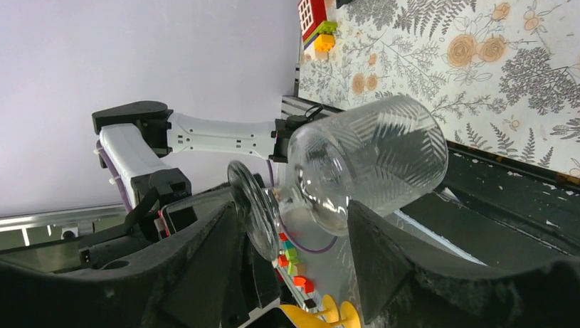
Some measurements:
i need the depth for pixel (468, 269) Pixel (468, 269) sits about 6.3cm away.
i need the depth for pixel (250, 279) Pixel (250, 279) sits about 21.9cm away.
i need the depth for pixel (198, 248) Pixel (198, 248) sits about 8.9cm away.
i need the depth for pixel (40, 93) Pixel (40, 93) sits about 68.6cm away.
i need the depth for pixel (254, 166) Pixel (254, 166) sits about 94.4cm away.
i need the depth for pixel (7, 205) Pixel (7, 205) sits about 72.7cm away.
